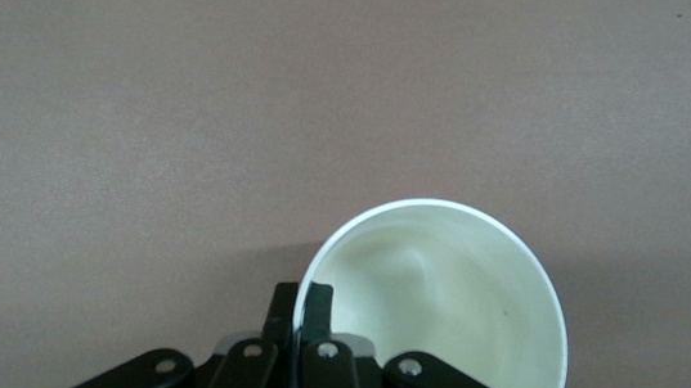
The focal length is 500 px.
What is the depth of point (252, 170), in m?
0.221
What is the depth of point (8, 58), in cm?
22.4
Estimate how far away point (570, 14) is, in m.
0.238
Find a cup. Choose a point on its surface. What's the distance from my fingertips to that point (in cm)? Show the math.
Where the fingertips would meet: at (302, 332), depth ≈ 16.4 cm
Cup: at (427, 274), depth ≈ 20.2 cm
Ahead = object depth - fingertip depth = 20.2 - 16.4 = 3.8 cm
Right of the fingertips ≈ 4.9 cm
Down from the fingertips ≈ -1.0 cm
Total distance = √(ahead² + right² + down²) = √(3.8² + 4.9² + (-1.0)²) = 6.3 cm
